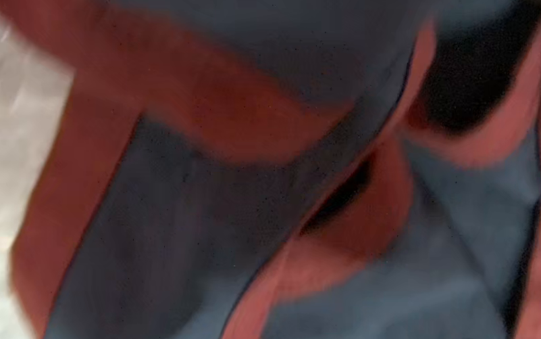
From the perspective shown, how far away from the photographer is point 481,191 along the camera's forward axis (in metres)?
0.12

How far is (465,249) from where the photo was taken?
5.18 inches

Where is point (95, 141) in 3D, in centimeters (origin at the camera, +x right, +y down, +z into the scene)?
(-4.3, -0.7, 12.2)

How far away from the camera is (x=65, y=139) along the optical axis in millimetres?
125

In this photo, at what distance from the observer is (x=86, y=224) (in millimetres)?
123

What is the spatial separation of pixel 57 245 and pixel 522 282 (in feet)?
0.42

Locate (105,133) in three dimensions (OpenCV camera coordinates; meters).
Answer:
(-0.040, -0.009, 0.121)

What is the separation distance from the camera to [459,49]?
114 millimetres

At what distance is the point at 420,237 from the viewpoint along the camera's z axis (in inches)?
5.10

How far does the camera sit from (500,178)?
0.401 ft

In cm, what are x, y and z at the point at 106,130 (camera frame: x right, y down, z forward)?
(-4.0, -1.0, 12.1)

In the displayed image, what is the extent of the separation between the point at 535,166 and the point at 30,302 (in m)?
0.14

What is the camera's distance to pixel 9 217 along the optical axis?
138 millimetres

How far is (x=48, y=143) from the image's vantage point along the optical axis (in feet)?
0.43
